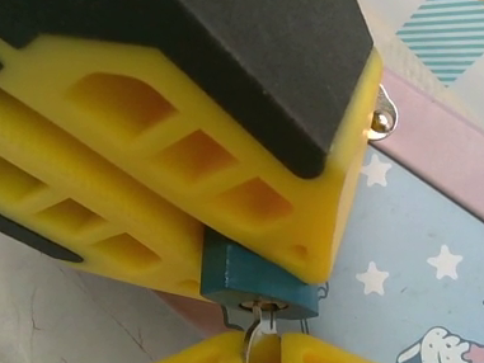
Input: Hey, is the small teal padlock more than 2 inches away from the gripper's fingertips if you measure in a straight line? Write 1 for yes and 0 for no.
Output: 0
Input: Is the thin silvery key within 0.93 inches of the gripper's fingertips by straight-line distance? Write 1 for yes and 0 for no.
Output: 1
